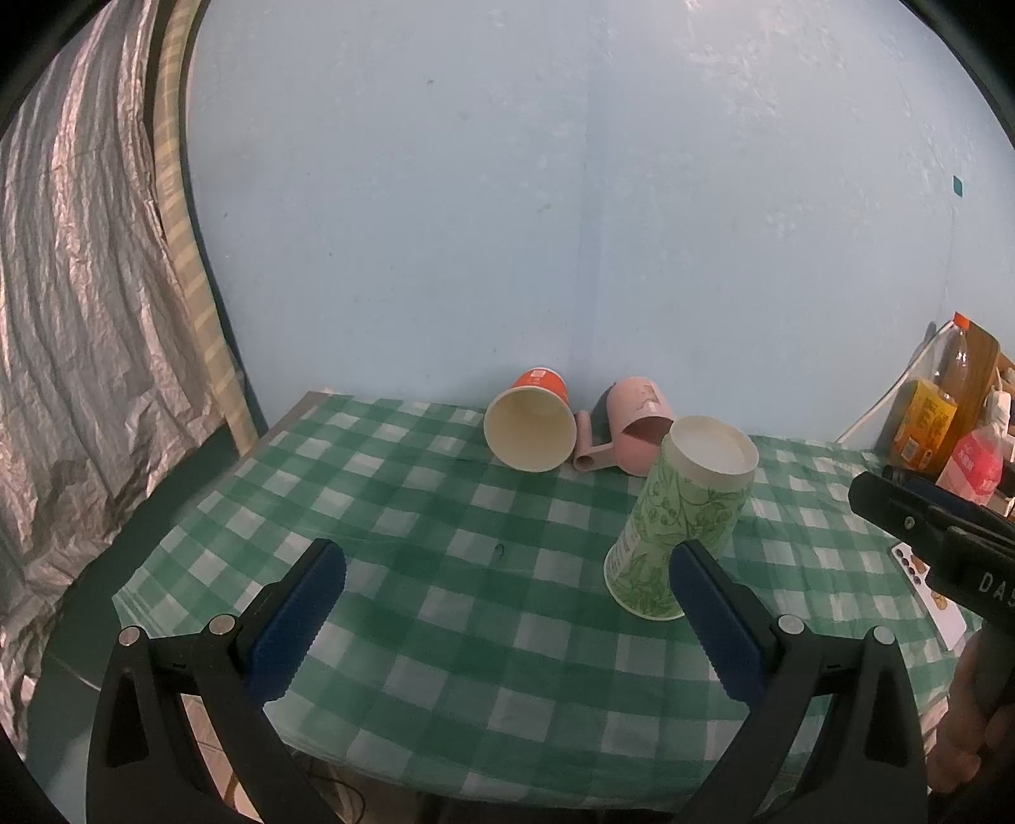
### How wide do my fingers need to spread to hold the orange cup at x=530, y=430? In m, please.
around 0.086 m

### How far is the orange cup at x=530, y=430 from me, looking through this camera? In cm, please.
around 37.8 cm

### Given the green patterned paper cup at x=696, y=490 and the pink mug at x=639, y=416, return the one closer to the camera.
the green patterned paper cup

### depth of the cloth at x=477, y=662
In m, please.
around 0.225 m

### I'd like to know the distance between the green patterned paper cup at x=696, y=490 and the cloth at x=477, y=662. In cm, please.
around 17.5 cm

